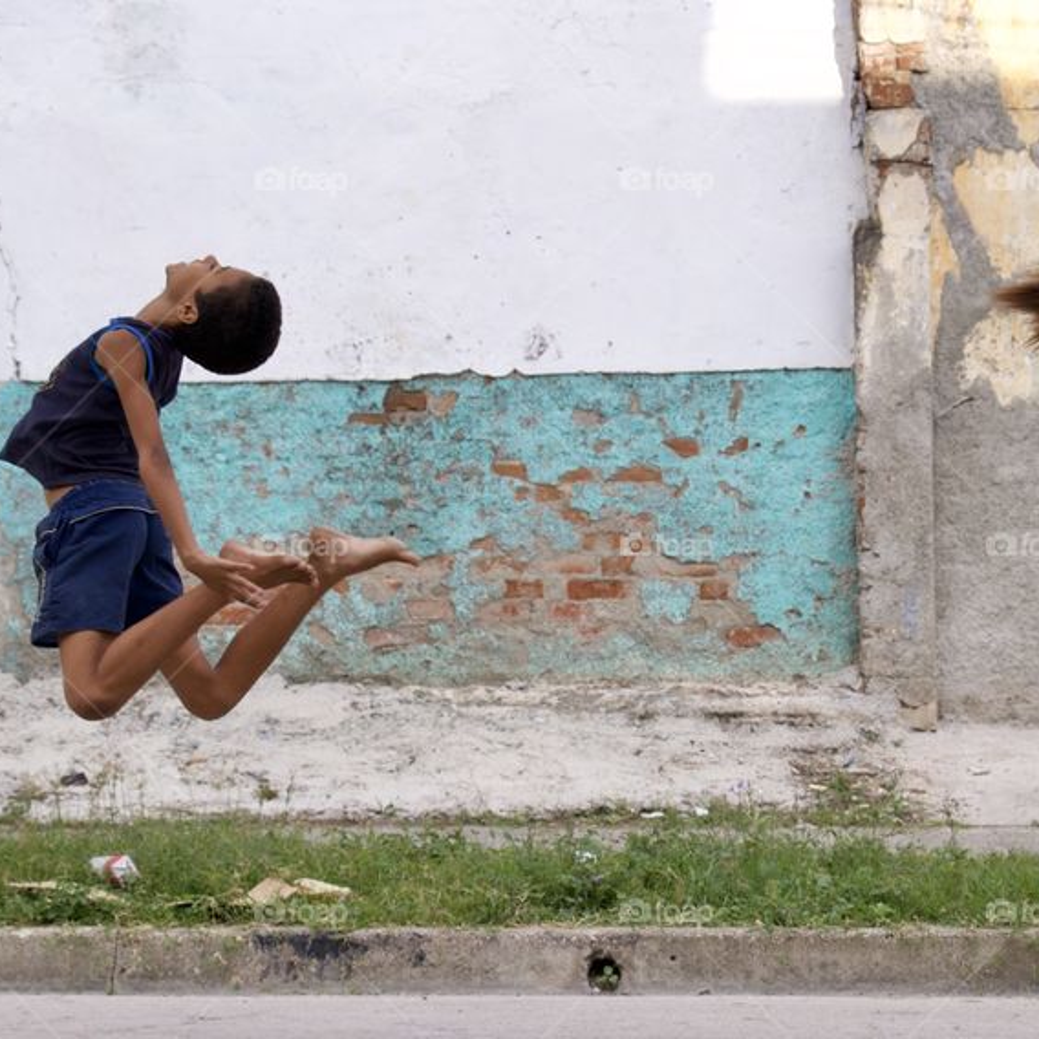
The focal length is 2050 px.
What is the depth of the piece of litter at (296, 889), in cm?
586.7
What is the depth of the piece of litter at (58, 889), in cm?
578.5
